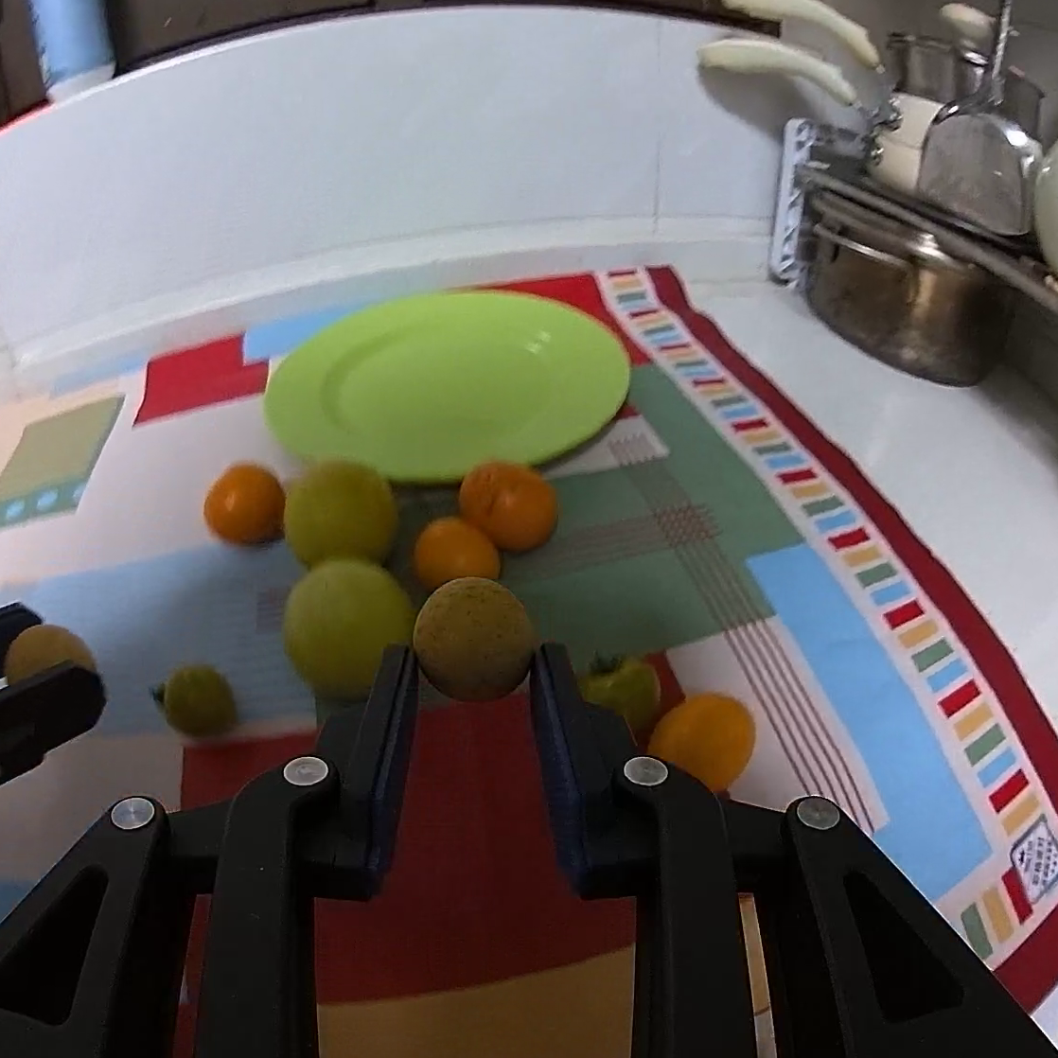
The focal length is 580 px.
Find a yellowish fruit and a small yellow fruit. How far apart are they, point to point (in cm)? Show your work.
Yellowish fruit: at (472, 636), depth: about 11.4 cm
Small yellow fruit: at (46, 644), depth: about 11.4 cm
Difference across the image: about 10.7 cm
Depth difference = 11.4 - 11.4 = 0.0 cm
Total distance = sqrt(difference across the image^2 + depth difference^2) = sqrt(10.7^2 + 0.0^2) = 10.7 cm
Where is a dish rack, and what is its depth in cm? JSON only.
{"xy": [824, 157], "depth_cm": 38.6}
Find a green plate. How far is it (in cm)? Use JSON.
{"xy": [419, 388], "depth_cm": 35.5}
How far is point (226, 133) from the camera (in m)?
0.338
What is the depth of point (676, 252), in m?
0.461
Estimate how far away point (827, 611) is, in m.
0.214
